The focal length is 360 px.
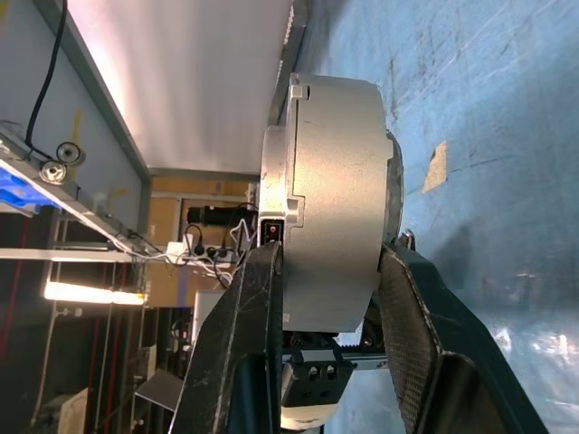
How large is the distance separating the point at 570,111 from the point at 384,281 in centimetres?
10.0

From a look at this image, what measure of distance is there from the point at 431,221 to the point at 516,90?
7.8cm

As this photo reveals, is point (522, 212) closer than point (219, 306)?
No

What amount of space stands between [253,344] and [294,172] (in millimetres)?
45

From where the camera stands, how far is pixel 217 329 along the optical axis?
0.067m

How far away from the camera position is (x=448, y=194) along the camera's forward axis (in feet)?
0.624

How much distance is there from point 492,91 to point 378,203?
118mm

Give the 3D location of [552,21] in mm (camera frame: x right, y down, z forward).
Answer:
(104, -75, 136)

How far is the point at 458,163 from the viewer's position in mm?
184

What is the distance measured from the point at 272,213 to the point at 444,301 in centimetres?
5.0

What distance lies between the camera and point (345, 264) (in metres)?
0.091

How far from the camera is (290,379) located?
0.584ft

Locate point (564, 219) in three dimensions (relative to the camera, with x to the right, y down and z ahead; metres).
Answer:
(0.103, 0.001, 0.129)

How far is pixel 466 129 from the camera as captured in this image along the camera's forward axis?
180mm

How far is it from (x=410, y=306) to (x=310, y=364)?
11.9cm

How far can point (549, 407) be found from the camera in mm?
131

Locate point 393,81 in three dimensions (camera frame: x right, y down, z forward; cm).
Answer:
(8.4, -10.4, 27.3)

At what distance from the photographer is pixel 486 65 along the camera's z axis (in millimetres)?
171

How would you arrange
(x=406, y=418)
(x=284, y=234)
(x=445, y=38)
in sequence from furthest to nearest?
(x=445, y=38), (x=284, y=234), (x=406, y=418)

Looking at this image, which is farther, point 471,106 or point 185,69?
point 185,69

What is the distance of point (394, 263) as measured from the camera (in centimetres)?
8.3

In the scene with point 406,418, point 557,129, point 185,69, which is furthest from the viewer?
point 185,69

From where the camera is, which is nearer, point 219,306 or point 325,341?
point 219,306
